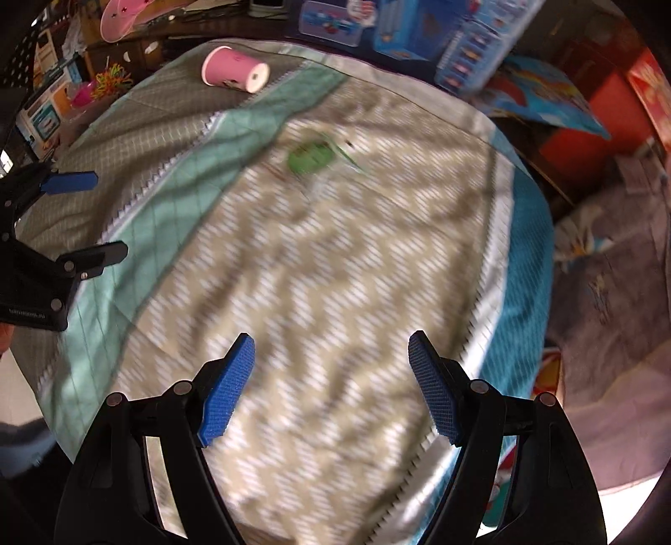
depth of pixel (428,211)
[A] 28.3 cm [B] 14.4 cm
[A] 28.3 cm
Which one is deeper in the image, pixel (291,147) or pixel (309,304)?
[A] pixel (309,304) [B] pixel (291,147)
[B] pixel (291,147)
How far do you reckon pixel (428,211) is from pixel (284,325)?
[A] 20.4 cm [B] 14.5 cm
[A] 20.4 cm
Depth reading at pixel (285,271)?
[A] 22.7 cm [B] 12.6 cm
[A] 22.7 cm
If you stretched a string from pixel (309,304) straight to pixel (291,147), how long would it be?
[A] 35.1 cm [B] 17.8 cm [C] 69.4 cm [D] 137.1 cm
[B] 17.8 cm
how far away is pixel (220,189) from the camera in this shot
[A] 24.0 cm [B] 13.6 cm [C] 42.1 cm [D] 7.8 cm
[A] 24.0 cm
